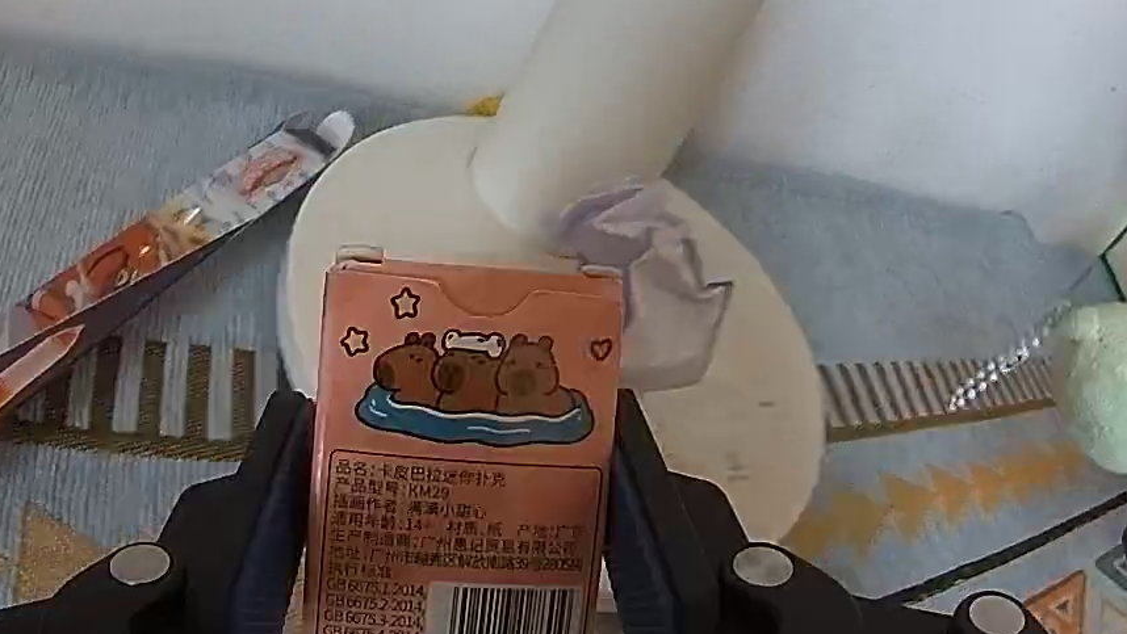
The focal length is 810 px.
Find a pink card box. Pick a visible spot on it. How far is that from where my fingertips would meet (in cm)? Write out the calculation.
Where the fingertips would meet: at (443, 412), depth ≈ 13.1 cm
Pink card box: at (459, 471), depth ≈ 10.0 cm
Forward = object depth - fingertip depth = 10.0 - 13.1 = -3.1 cm
Right of the fingertips ≈ 0.2 cm
Down from the fingertips ≈ 0.0 cm
Total distance = √(forward² + right² + down²) = √((-3.1)² + 0.2² + 0.0²) = 3.1 cm
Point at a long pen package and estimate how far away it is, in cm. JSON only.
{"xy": [62, 353], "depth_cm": 16.1}
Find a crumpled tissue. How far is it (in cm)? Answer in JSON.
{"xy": [660, 274], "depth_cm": 16.7}
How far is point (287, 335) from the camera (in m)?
0.194
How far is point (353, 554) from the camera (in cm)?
9.9
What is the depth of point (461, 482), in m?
0.100
